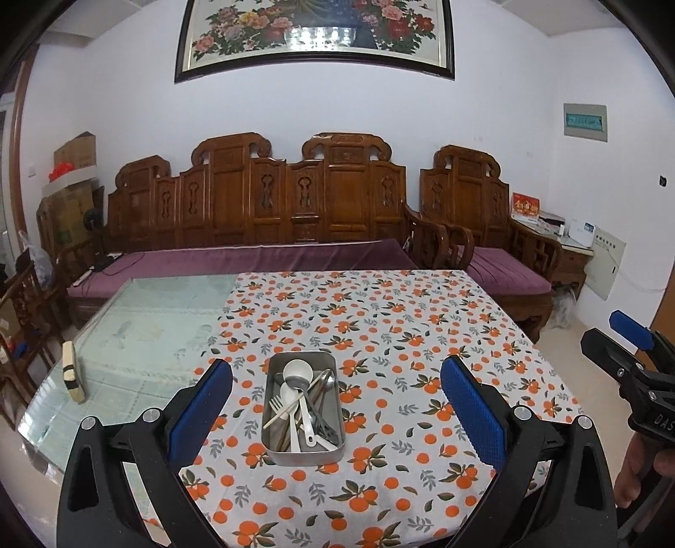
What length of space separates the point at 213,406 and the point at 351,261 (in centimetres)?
119.0

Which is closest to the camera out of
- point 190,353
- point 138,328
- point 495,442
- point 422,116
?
point 495,442

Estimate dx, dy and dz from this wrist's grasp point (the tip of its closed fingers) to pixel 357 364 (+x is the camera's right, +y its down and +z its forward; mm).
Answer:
(42, 128, 394)

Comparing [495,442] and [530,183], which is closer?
[495,442]

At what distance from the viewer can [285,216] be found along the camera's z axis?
1.45m

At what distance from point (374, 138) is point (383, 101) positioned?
0.870 feet

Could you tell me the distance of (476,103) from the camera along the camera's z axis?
1.23 meters

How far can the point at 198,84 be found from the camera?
1095 mm

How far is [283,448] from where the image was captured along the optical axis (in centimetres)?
34.7

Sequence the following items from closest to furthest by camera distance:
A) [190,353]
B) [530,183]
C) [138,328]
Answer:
[190,353] → [138,328] → [530,183]

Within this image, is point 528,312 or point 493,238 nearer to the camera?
point 528,312

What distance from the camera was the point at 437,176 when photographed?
1.44 meters

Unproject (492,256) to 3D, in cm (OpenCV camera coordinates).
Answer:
(93.5, -18.3, 136.0)

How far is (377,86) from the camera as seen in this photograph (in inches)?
47.58

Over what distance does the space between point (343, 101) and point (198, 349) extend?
1479 mm

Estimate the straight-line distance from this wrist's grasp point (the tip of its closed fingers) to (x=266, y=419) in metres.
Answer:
0.31

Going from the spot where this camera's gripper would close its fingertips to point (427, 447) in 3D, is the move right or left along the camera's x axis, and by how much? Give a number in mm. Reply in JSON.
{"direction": "right", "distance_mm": 149}

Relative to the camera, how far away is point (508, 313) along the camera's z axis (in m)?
1.10

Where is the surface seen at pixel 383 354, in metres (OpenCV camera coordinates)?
(0.102, 0.149, 0.553)

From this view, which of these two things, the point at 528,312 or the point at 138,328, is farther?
the point at 528,312

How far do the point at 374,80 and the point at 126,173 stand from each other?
178.1cm

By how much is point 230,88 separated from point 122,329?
146.3 centimetres

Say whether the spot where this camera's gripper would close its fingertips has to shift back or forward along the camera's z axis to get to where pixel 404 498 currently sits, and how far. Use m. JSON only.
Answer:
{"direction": "forward", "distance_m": 0.143}

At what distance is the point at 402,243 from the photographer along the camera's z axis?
4.897 feet

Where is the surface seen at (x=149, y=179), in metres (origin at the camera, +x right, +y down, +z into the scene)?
(-1.270, -0.724, 1.302)

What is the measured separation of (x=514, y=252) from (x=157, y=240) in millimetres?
2408

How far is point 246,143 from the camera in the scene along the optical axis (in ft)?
4.26
